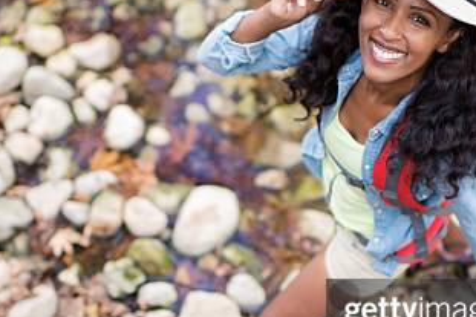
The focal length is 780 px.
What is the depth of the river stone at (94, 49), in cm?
444.5
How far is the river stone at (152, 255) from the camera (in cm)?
399.8
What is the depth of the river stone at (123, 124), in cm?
425.0
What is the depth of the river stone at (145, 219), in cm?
404.3
